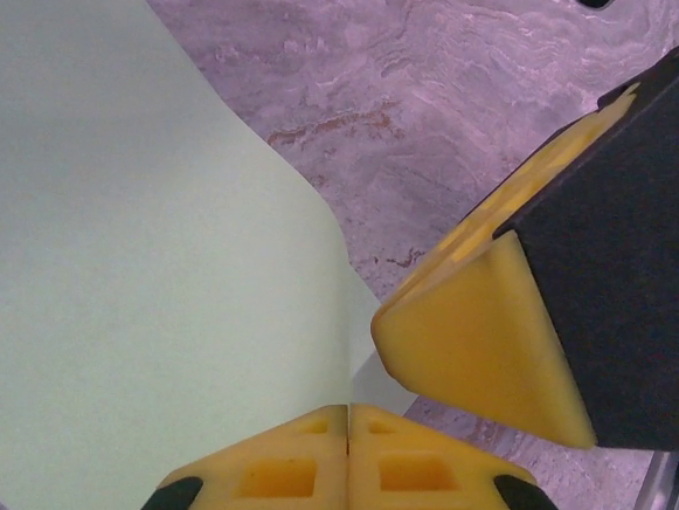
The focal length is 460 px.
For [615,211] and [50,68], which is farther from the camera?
[50,68]

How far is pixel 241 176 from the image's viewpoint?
131 millimetres

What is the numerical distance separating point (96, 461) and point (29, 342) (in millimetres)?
30

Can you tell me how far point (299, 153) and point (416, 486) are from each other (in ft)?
0.329

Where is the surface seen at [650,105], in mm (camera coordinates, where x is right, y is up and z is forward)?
(42, 20, 61)

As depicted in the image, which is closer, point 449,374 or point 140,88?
point 449,374

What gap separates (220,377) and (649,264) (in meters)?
0.097

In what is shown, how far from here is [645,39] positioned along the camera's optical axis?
276 mm

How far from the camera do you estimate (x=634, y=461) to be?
195mm

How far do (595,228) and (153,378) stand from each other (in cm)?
9.9

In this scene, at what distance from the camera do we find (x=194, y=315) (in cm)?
11.8

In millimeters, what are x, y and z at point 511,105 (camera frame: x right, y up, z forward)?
(75, 65, 199)

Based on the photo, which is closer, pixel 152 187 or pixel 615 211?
pixel 615 211

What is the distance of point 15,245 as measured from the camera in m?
0.101

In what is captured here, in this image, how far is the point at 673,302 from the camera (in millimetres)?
63

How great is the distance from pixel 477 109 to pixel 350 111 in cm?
6.3

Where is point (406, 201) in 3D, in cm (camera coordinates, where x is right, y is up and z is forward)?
(2.3, 1.8, 15.9)

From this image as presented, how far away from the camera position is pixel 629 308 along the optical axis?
0.065 metres

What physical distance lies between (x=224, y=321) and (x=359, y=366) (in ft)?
0.142

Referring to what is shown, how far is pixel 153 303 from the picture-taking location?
0.372 feet

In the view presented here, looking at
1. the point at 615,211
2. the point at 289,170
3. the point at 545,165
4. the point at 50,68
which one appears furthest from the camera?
the point at 289,170

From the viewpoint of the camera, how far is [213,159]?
0.419ft

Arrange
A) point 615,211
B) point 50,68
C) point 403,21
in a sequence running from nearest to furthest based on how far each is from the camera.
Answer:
point 615,211, point 50,68, point 403,21
